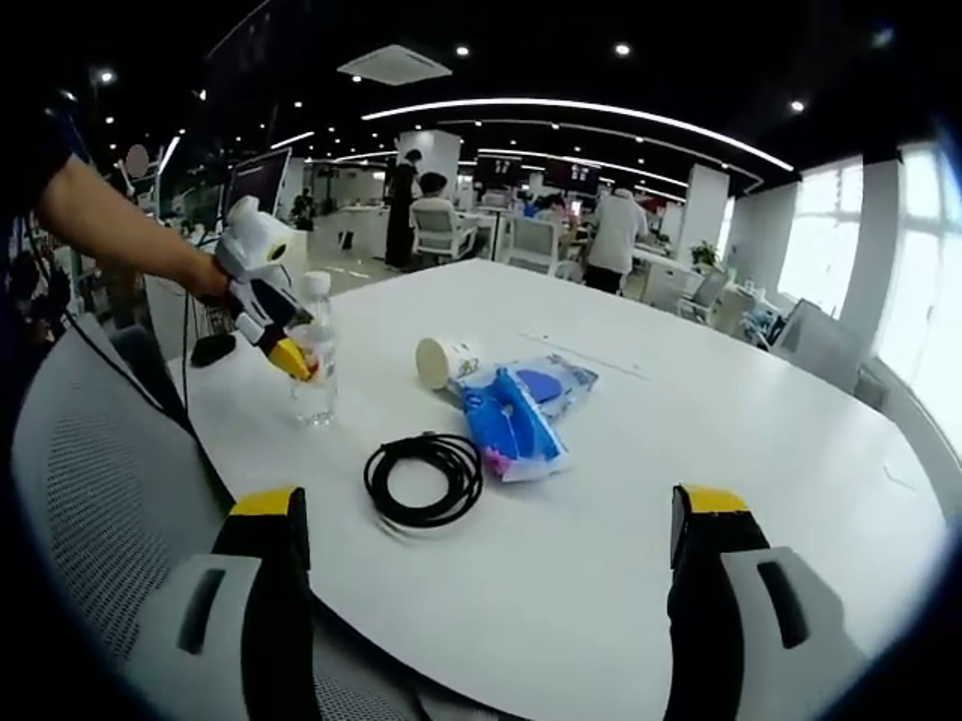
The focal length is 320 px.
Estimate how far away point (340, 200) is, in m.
5.04
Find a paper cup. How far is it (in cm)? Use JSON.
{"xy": [445, 361], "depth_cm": 41.4}
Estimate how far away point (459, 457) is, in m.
0.32
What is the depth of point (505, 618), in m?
0.18
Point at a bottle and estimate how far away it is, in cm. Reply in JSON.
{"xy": [316, 394], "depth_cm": 31.6}
